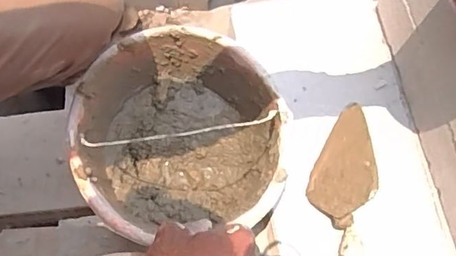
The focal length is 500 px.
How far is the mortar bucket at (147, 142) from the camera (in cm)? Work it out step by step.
Endpoints: (68, 132), (288, 132)
Actual size ~ 26.8 cm
Apparent size = 288 - 68 = 220 px
Distance from the camera = focal length * actual size / apparent size = 500 * 26.8 / 220 = 60.9 cm
